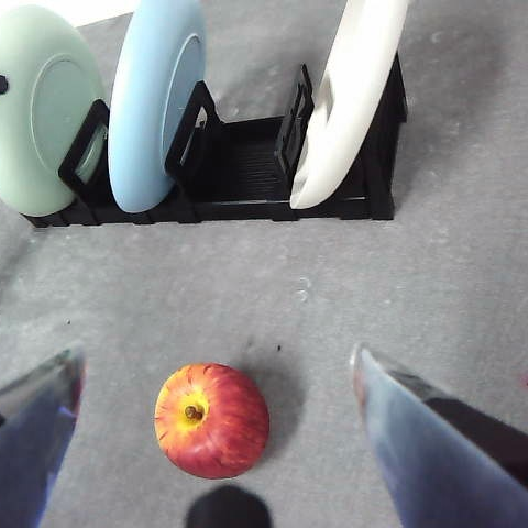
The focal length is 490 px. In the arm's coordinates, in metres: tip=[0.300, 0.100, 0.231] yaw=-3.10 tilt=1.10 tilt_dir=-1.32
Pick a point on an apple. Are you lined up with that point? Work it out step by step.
Apple: pixel (210, 415)
Where the gripper would land if lowered vertically: (352, 527)
Error right in the picture ≈ -0.065 m
Error up in the picture ≈ 0.053 m
Picture right, in the arm's axes = (cos(yaw), sin(yaw)) = (cos(-3.10), sin(-3.10)) = (-0.999, -0.042)
Picture up, in the arm's axes = (-sin(yaw), cos(yaw)) = (0.042, -0.999)
Move = error right × picture right + error up × picture up = -0.065 × (-0.999, -0.042) + 0.053 × (0.042, -0.999) = (0.067, -0.050) m
Goal = tip + move = (0.300, 0.100) + (0.067, -0.050) = (0.367, 0.050) m
Length of the move = √(0.067² + (-0.050)²) = 0.084 m
Lined up (within 0.02 m)? 0.084 ≥ 0.02, so no
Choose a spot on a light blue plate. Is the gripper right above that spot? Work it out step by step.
Light blue plate: pixel (162, 57)
Where the gripper would land if lowered vertically: (352, 527)
Error right in the picture ≈ -0.060 m
Error up in the picture ≈ 0.264 m
Picture right, in the arm's axes = (cos(yaw), sin(yaw)) = (cos(-3.10), sin(-3.10)) = (-0.999, -0.042)
Picture up, in the arm's axes = (-sin(yaw), cos(yaw)) = (0.042, -0.999)
Move = error right × picture right + error up × picture up = -0.060 × (-0.999, -0.042) + 0.264 × (0.042, -0.999) = (0.071, -0.261) m
Goal = tip + move = (0.300, 0.100) + (0.071, -0.261) = (0.371, -0.161) m
Length of the move = √(0.071² + (-0.261)²) = 0.270 m
Lined up (within 0.02 m)? 0.270 ≥ 0.02, so no
